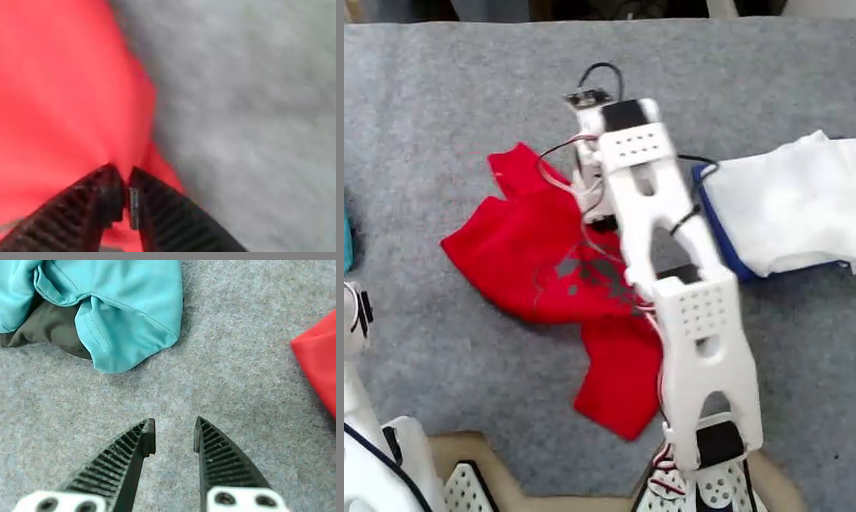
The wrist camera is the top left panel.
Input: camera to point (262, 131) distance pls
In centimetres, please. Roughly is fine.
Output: ~14 centimetres.
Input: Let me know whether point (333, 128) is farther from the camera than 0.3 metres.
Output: No.
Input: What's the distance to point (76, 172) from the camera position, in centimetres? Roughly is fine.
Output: ~14 centimetres.
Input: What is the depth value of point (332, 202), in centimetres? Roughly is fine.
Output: ~16 centimetres.
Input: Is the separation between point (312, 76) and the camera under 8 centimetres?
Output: No.
